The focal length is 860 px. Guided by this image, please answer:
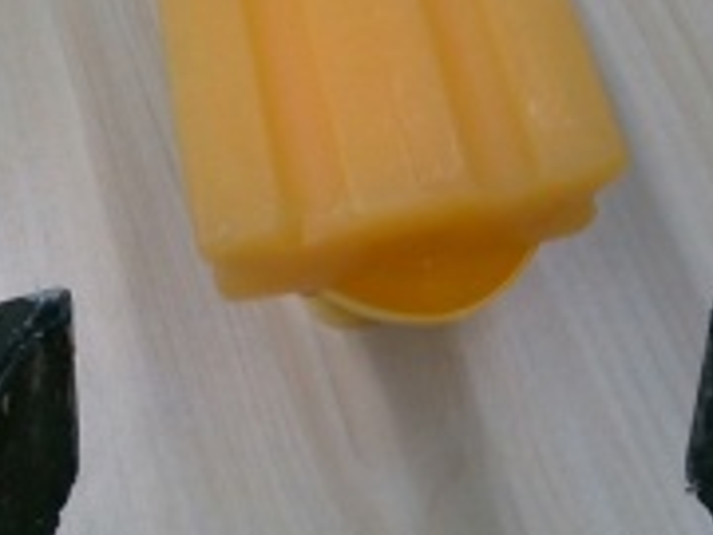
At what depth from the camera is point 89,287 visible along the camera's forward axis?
8.88 inches

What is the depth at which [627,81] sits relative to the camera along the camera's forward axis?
0.25 m

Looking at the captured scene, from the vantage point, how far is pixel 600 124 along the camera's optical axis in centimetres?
14.4

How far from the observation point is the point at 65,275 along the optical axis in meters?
0.23

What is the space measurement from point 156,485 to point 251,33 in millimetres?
114

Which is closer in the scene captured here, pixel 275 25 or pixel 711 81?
pixel 275 25

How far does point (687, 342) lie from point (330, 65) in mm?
124

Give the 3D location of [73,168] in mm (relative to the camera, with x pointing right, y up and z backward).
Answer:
(-80, 28, -238)

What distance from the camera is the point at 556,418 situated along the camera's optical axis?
21.2cm

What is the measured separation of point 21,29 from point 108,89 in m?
0.04

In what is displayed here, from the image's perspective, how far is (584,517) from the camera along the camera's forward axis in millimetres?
204

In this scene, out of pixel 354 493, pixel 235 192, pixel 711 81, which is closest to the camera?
pixel 235 192

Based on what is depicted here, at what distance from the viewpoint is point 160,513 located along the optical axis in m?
0.20

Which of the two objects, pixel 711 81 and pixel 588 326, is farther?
pixel 711 81

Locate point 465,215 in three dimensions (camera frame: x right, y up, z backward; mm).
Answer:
(17, 8, -142)

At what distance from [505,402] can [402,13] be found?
0.339ft

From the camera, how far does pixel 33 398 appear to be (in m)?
0.08

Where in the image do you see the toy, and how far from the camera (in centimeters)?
(362, 41), 14.9 centimeters
